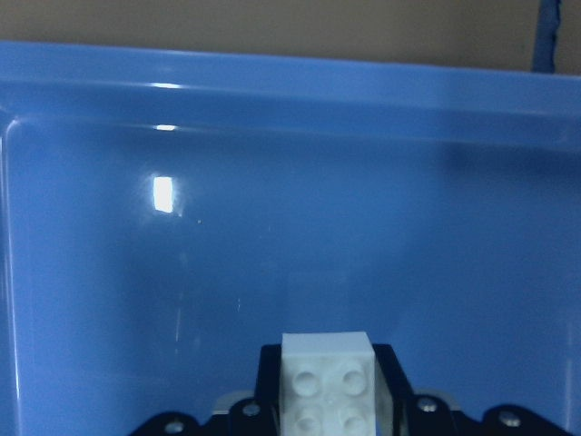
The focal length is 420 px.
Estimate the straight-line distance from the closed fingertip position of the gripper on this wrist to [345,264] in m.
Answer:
0.047

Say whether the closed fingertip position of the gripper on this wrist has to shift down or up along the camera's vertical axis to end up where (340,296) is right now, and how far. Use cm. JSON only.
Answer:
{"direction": "up", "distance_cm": 2.3}

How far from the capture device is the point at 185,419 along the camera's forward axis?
10.7 cm

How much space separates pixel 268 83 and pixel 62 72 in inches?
2.82

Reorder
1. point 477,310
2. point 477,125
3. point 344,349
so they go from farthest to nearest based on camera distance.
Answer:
point 477,310, point 477,125, point 344,349

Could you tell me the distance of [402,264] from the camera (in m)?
0.186

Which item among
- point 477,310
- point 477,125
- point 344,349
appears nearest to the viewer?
point 344,349

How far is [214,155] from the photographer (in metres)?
0.180

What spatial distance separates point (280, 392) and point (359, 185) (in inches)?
3.55

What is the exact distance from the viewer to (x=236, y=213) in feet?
0.602

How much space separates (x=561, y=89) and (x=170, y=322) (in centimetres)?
18.2

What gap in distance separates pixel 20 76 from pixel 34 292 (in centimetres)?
9.6

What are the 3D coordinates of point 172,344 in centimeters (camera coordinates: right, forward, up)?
(-5.5, 19.4, -5.8)

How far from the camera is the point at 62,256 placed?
0.615 ft

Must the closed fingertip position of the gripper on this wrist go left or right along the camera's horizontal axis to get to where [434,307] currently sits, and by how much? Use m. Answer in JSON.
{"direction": "right", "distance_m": 0.051}

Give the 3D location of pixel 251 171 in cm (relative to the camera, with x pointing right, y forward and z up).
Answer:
(-1.8, 18.1, 2.1)

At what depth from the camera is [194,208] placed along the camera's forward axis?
0.602ft

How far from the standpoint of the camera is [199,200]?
0.183m

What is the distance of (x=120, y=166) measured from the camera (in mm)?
181

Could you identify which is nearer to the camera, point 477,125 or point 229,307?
point 477,125

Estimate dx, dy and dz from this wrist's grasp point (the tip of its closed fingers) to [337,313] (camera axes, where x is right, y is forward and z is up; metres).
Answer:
(0.008, 0.030, 0.015)

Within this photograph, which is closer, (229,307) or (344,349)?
(344,349)

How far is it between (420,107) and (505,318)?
0.348ft

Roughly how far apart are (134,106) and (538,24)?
16.6 cm

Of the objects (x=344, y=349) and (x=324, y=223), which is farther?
(x=324, y=223)

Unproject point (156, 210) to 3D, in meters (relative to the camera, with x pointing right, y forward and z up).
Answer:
(-0.059, 0.184, 0.004)

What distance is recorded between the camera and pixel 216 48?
0.572 feet
